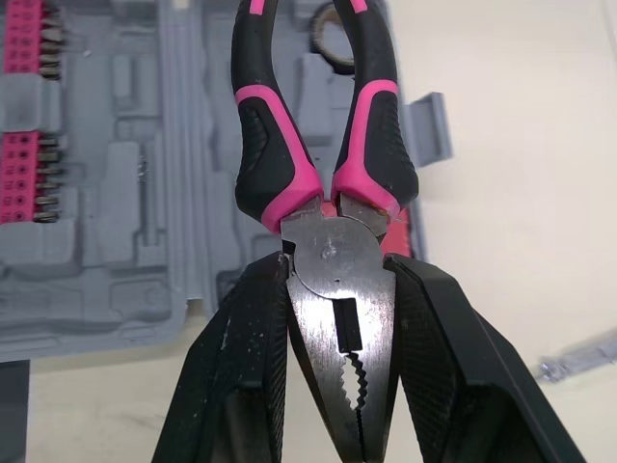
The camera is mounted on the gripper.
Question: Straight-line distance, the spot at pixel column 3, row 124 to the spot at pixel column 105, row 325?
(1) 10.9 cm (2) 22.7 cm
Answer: 1

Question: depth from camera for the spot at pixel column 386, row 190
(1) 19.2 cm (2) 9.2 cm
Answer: 2

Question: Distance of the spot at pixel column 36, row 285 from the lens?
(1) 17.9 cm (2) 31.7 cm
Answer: 1

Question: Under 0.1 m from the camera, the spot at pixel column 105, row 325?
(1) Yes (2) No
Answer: 2

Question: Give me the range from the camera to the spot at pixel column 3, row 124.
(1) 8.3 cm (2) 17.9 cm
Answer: 2

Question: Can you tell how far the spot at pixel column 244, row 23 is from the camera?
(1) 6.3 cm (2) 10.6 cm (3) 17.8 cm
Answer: 2

